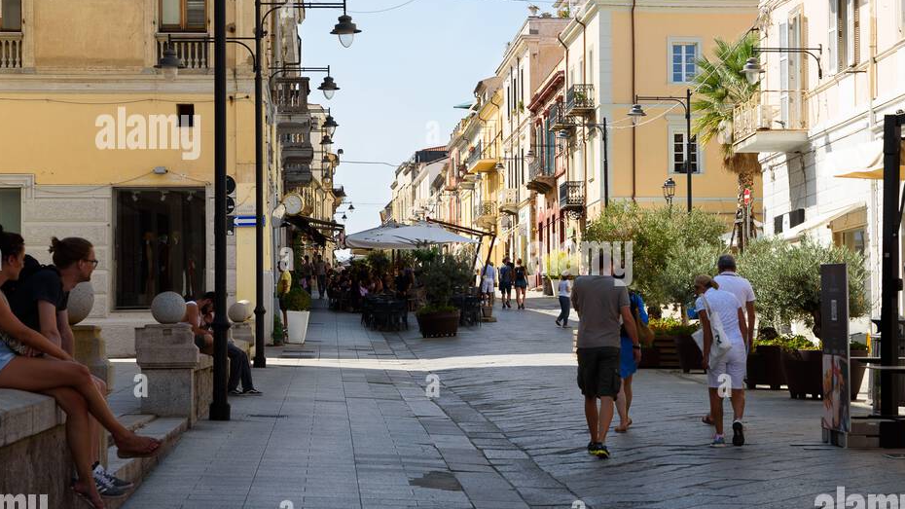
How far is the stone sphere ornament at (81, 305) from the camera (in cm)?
1028.1
